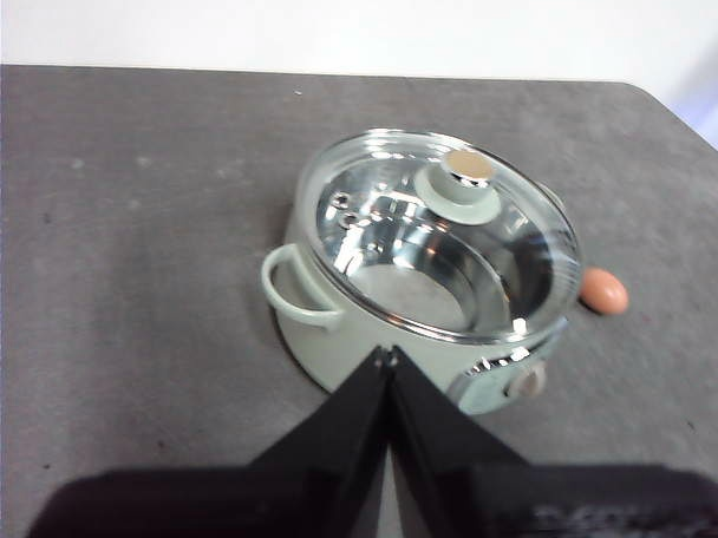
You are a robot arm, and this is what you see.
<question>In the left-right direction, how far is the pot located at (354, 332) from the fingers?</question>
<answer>To line the gripper up with the pot located at (354, 332), it needs to move 2.2 centimeters left.</answer>
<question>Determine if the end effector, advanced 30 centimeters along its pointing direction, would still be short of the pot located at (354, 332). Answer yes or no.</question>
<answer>no</answer>
